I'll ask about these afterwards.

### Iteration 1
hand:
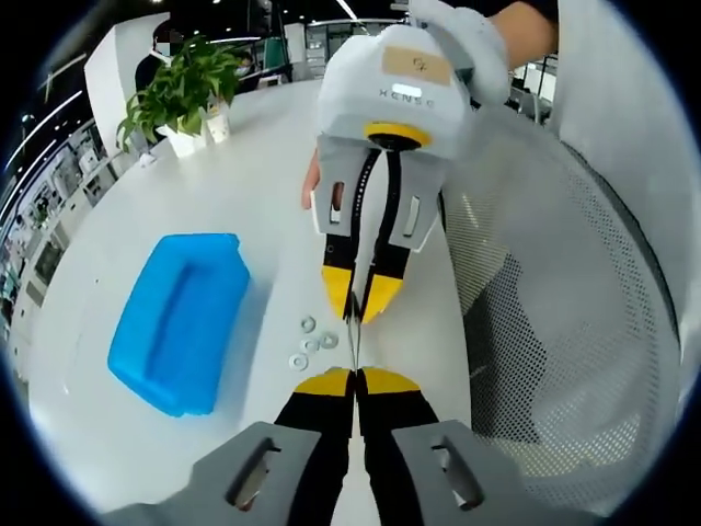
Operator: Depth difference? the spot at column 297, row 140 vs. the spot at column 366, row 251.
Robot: 20.0 cm.
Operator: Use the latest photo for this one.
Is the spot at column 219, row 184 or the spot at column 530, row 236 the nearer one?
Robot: The spot at column 530, row 236.

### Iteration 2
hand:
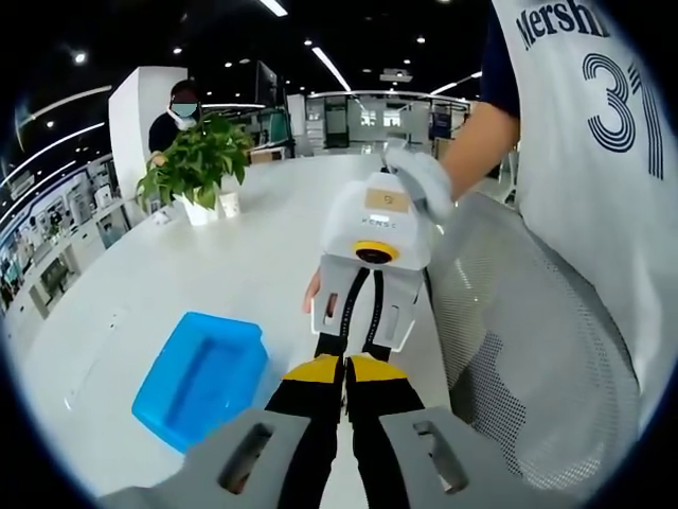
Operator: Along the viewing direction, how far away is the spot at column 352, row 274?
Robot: 17.8 cm.
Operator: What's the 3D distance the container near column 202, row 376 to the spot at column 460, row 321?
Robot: 34.3 cm.
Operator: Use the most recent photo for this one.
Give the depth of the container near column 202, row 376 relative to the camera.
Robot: 21.0 cm.

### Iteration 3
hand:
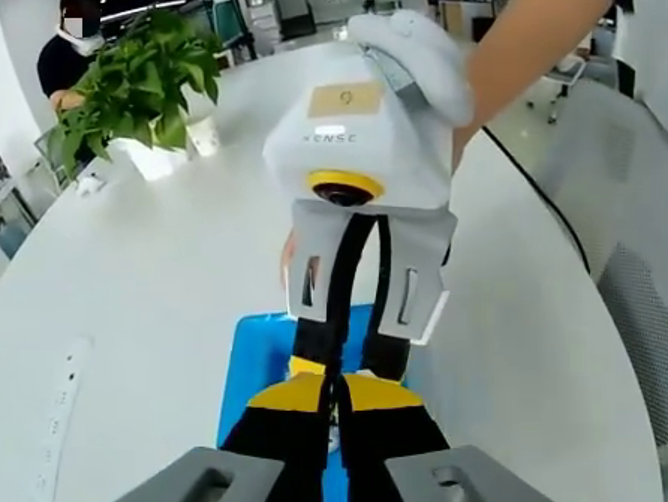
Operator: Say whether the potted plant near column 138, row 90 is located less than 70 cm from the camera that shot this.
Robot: Yes.
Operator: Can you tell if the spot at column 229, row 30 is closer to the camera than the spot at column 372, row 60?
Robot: No.
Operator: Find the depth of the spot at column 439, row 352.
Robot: 23.6 cm.
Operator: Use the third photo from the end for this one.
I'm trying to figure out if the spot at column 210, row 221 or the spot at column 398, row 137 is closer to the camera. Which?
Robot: The spot at column 398, row 137.
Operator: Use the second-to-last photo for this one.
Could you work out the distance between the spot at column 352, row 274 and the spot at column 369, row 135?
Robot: 604.2 cm.
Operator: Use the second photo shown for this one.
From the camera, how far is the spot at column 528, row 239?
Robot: 19.9 cm.
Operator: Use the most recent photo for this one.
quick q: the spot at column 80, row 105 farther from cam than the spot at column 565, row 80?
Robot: No.
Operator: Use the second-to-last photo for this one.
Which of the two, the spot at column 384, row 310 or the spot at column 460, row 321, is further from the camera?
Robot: The spot at column 460, row 321.
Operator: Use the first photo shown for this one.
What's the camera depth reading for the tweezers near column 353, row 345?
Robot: 18.2 cm.
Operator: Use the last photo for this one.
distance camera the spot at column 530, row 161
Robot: 169.0 cm.
